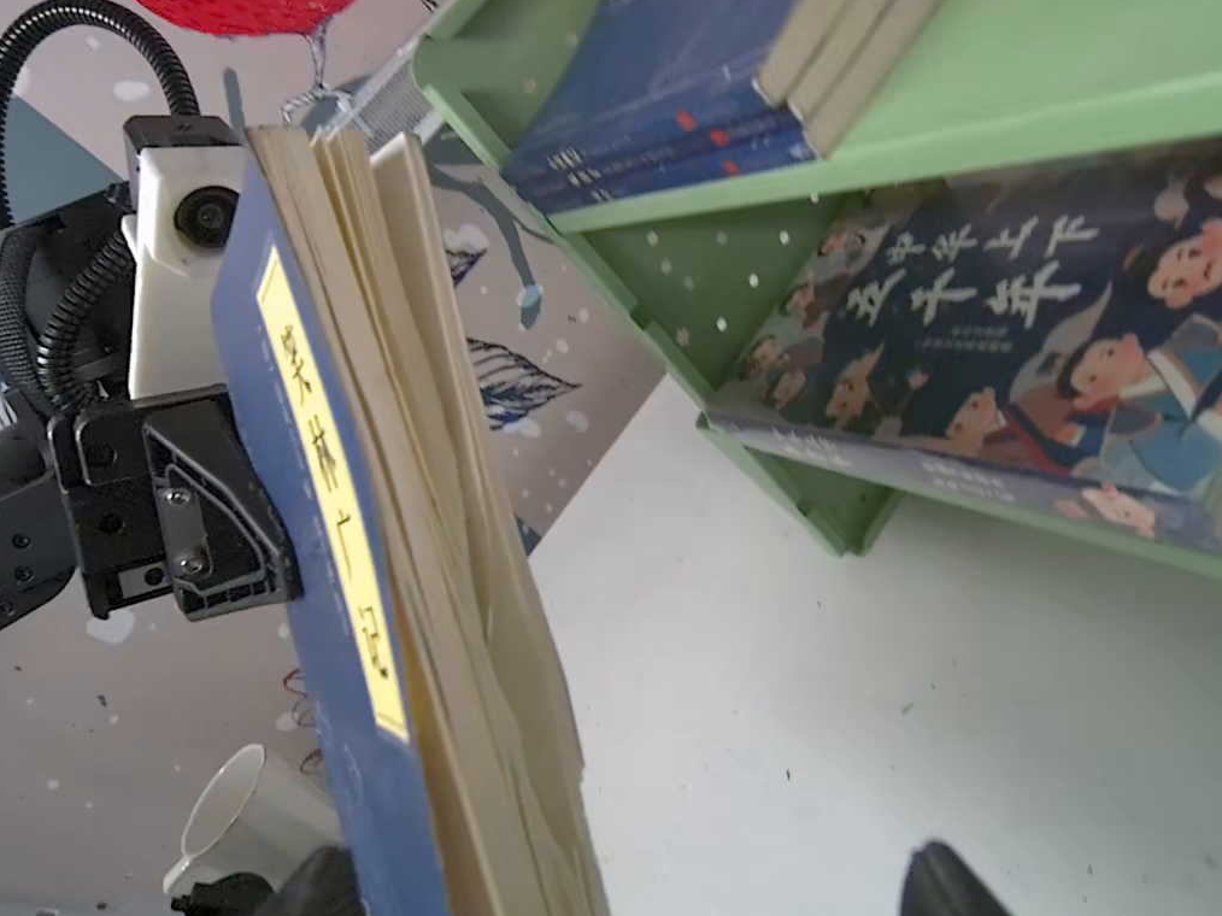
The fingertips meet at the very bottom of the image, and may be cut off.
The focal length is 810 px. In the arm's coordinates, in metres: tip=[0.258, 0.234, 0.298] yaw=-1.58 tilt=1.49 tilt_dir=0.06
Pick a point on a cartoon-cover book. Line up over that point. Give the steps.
Cartoon-cover book: pixel (1079, 335)
Spot straight below the gripper: below the image
Offset right in the image ~ 0.101 m
Offset up in the image ~ 0.197 m
Image right, in the arm's axes = (cos(yaw), sin(yaw)) = (cos(-1.58), sin(-1.58)) = (-0.009, -1.000)
Image up, in the arm's axes = (-sin(yaw), cos(yaw)) = (1.000, -0.009)
Move = offset right * image right + offset up * image up = 0.101 * (-0.009, -1.000) + 0.197 * (1.000, -0.009) = (0.196, -0.103) m
New position = tip + move = (0.258, 0.234) + (0.196, -0.103) = (0.454, 0.131) m
Length of the move = sqrt(0.196**2 + (-0.103)**2) = 0.221 m
Lined up to begin with (within 0.02 m)? 0.221 >= 0.02, so no
